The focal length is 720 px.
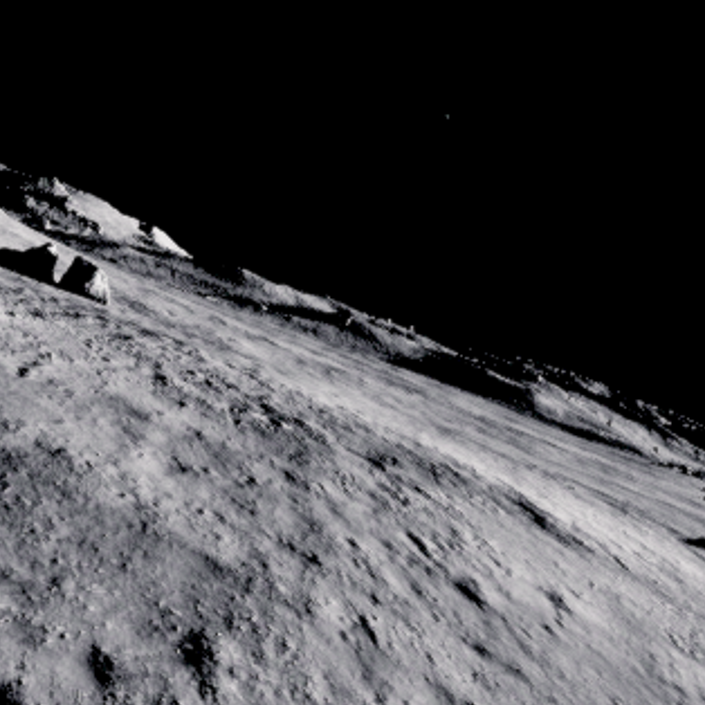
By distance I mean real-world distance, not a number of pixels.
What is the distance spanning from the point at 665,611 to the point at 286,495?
11.6 meters

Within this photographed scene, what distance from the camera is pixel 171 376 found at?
77.8ft

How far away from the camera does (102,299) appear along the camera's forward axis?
45.3 metres

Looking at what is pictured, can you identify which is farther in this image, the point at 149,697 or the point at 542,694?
the point at 542,694

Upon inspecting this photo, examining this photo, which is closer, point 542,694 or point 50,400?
point 542,694

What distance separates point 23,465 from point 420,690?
282 inches

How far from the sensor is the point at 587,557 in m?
21.3

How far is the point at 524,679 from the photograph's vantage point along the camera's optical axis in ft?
36.6

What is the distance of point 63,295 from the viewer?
4031 centimetres

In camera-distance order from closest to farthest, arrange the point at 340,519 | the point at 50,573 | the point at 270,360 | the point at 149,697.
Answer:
the point at 149,697
the point at 50,573
the point at 340,519
the point at 270,360

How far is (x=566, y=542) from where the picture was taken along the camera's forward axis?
73.5ft

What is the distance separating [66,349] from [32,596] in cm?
1392

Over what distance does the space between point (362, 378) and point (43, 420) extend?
6450 centimetres

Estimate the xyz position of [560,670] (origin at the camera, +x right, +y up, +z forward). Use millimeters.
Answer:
(3795, -5834, 11988)

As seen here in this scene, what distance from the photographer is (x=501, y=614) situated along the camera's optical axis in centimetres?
1348

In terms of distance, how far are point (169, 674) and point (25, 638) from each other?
1.56 m

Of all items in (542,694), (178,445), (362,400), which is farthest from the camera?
(362,400)

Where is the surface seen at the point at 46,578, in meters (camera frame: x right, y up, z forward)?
(-3.81, -2.91, 9.24)

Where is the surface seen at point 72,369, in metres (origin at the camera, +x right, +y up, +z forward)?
(-6.97, -0.68, 19.72)

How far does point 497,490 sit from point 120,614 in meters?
19.7

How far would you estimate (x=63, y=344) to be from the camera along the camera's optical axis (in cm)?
2231

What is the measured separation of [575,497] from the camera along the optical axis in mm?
35799

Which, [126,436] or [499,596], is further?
[126,436]
